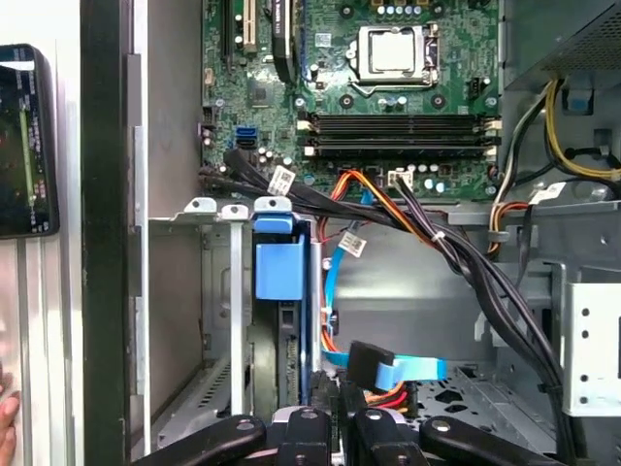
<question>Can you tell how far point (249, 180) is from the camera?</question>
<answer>0.263 m.</answer>
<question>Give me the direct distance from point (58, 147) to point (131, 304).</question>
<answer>0.251 m.</answer>
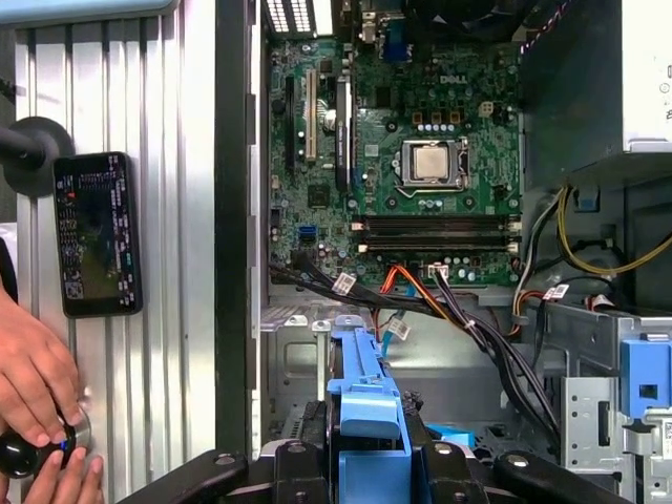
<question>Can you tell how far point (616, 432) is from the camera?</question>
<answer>0.257 m.</answer>
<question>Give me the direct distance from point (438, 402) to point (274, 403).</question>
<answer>0.166 m.</answer>
